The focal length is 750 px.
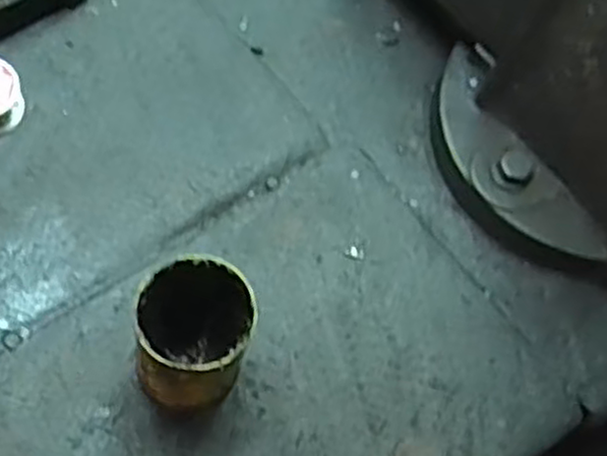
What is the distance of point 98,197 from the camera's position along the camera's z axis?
1.934 ft

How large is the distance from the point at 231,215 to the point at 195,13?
201 mm

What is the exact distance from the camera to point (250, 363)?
0.553m

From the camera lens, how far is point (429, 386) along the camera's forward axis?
0.567 metres

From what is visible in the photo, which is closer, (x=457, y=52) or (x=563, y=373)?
(x=563, y=373)

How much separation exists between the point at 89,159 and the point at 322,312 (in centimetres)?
22.4

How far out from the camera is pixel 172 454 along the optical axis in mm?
515

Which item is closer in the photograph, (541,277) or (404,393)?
(404,393)

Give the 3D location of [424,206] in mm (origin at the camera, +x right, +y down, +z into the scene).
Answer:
(95, -15, 634)

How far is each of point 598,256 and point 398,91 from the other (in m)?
0.211

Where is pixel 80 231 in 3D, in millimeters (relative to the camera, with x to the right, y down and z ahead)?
(-175, 2, 575)

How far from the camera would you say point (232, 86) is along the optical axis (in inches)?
25.97

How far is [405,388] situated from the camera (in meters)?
0.564

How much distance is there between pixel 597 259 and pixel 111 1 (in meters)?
0.455

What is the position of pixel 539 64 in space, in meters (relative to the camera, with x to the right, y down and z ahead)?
(0.161, -0.111, 0.578)

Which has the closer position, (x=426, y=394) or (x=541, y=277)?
(x=426, y=394)

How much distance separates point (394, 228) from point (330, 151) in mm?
85

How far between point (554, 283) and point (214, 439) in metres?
0.293

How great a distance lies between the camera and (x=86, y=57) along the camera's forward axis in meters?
0.646

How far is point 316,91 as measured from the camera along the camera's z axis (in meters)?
0.676

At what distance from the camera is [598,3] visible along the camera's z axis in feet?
1.694
